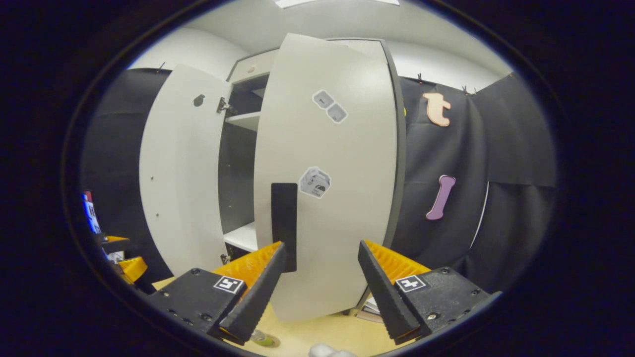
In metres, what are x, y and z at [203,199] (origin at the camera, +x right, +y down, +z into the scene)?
(-0.337, 0.056, 0.371)

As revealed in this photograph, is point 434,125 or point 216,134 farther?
point 434,125

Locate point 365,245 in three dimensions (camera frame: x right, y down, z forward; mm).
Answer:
(43, 66, 130)

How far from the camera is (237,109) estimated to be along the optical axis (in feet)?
1.455

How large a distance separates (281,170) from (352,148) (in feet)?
0.459

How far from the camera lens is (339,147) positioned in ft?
0.941

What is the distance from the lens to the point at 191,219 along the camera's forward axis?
327 mm

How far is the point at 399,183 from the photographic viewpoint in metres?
0.282

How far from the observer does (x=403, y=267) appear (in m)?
0.086

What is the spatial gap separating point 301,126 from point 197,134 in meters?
0.302

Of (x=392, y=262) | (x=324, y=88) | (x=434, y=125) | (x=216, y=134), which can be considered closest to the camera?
(x=392, y=262)

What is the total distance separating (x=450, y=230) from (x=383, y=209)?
0.819 meters

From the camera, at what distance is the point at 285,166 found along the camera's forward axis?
288 mm

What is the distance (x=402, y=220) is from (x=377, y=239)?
0.598m

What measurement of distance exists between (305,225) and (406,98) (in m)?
0.973

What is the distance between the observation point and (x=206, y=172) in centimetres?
37.5

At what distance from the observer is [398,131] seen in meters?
0.272

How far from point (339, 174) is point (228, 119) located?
394 millimetres

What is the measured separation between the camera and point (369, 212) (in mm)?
294

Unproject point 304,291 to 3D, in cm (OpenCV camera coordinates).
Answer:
(-3.9, 33.4, 33.2)

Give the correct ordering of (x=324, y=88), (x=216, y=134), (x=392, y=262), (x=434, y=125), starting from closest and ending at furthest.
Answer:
(x=392, y=262)
(x=324, y=88)
(x=216, y=134)
(x=434, y=125)

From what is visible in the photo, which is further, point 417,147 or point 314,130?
point 417,147

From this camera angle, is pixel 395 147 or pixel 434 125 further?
pixel 434 125
